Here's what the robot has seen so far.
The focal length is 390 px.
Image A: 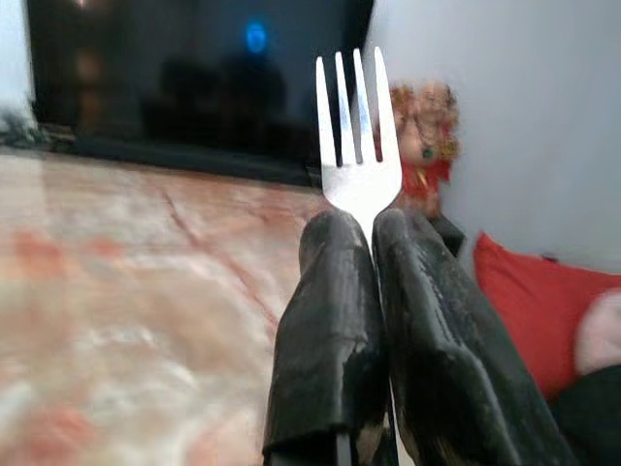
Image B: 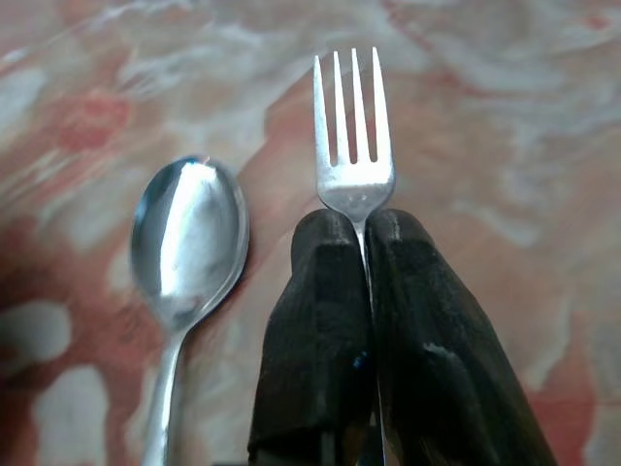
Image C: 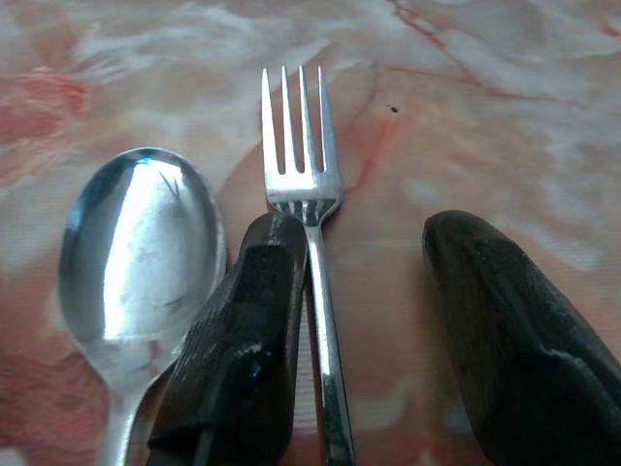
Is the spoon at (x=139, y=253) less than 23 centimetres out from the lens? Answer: yes
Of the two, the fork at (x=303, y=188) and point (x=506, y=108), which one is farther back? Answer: point (x=506, y=108)
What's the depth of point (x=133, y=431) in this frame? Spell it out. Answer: eight centimetres
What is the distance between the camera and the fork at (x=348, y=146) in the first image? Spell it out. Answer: twelve centimetres
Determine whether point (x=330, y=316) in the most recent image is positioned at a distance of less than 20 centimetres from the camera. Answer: yes
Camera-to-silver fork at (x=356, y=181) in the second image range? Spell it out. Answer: thirteen centimetres
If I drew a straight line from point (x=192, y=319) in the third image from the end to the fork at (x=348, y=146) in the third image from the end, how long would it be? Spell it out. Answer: thirty-three centimetres
